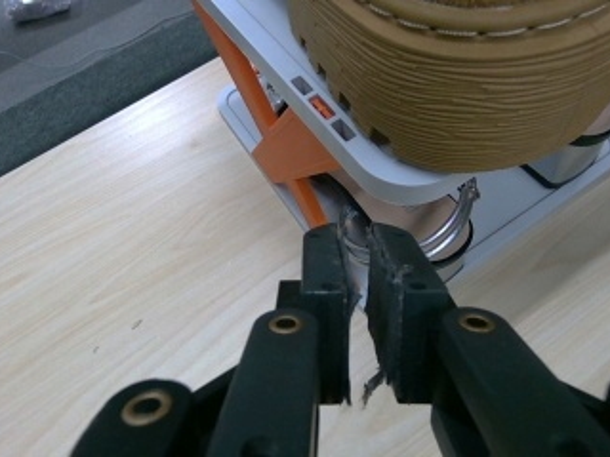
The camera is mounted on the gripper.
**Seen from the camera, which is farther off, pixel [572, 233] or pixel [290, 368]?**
pixel [572, 233]

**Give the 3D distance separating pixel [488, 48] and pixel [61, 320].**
33.9 centimetres

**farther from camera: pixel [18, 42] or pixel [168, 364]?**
pixel [18, 42]

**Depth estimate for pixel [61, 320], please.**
32.0 centimetres

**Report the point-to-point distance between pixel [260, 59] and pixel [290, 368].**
13.5 centimetres

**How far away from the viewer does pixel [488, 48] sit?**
9.8 centimetres

